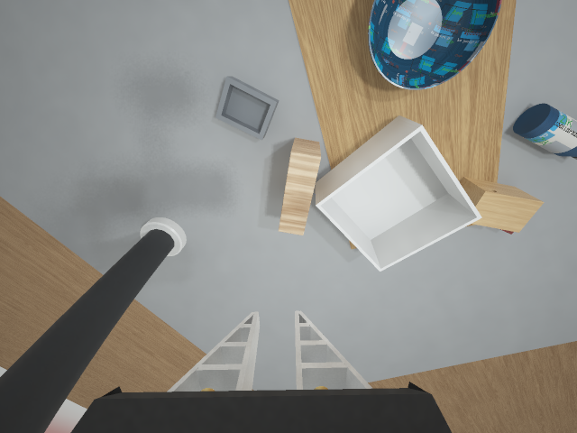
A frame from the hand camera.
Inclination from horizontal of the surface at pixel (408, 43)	0°
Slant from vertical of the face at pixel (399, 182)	90°
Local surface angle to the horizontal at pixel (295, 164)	0°
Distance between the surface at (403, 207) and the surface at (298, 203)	8 inches
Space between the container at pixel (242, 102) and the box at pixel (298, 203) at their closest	2 inches
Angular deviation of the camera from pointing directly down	31°
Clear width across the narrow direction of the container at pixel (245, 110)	2 inches
